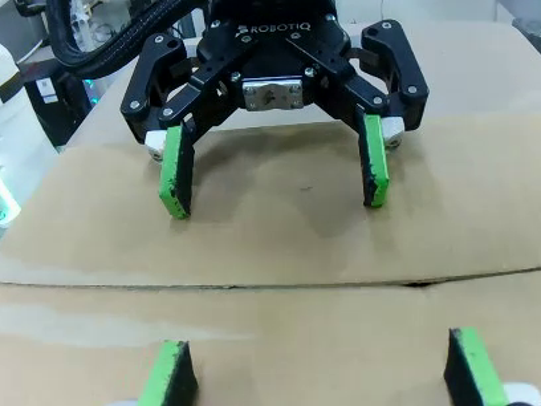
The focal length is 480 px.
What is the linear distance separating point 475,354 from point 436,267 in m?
0.077

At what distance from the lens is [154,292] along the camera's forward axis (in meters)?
0.202

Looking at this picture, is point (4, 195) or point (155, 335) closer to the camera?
point (155, 335)

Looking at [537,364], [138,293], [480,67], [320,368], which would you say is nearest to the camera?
[537,364]

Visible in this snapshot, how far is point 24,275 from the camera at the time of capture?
22.3 centimetres

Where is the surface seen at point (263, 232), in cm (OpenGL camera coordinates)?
(-0.3, -1.4, -22.2)

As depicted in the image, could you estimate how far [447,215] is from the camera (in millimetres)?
211

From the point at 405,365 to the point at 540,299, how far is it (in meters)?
0.057

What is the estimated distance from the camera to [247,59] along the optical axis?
0.799 ft

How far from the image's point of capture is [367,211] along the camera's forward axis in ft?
0.727

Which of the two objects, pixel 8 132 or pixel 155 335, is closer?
pixel 155 335

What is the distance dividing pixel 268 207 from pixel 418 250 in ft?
0.250

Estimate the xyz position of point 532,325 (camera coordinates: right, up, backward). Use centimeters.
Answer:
(8.8, -4.1, -14.1)

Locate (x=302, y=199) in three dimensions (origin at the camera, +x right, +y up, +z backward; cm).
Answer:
(1.6, 0.2, -23.6)

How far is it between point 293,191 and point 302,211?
1.7cm

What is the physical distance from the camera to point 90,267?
220 mm

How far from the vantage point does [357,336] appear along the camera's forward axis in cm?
16.9

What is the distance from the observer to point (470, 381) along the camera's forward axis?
0.356 ft

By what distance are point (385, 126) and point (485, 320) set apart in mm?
103

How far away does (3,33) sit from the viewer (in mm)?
3355

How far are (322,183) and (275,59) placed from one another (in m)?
0.069

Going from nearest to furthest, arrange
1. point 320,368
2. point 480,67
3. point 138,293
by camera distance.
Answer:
point 320,368
point 138,293
point 480,67

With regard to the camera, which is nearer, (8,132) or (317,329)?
(317,329)
